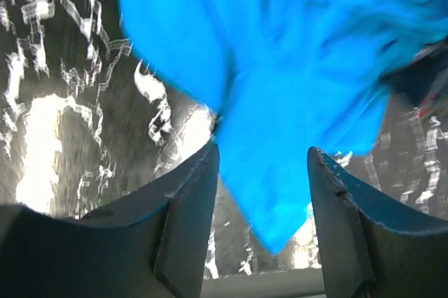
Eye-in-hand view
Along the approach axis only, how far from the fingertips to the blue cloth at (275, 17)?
19.8cm
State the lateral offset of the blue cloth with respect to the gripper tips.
right 0.8cm
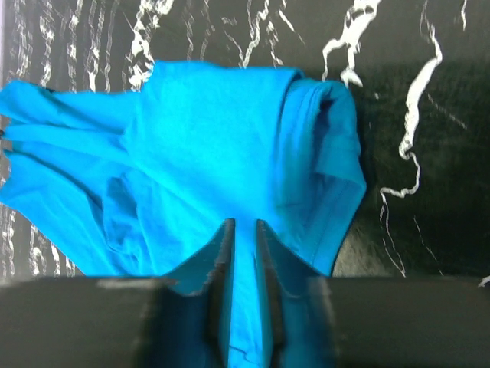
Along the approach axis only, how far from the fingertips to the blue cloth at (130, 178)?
11.5cm
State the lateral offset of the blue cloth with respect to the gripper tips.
left 11.3cm
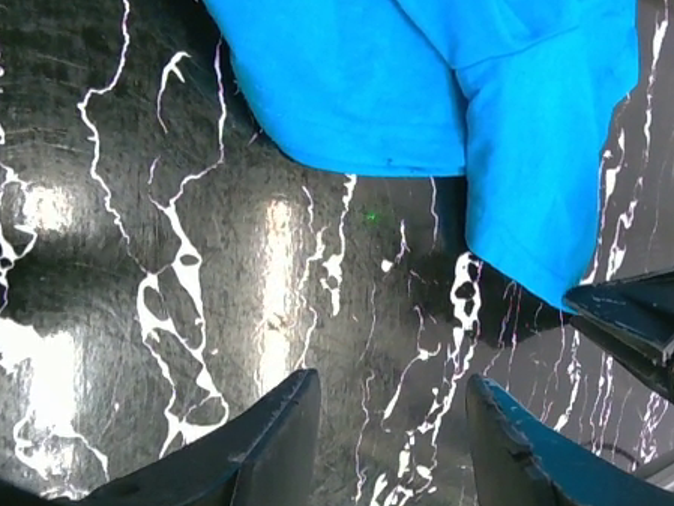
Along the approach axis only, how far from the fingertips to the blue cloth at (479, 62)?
17.5cm
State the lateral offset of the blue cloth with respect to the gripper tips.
right 3.7cm
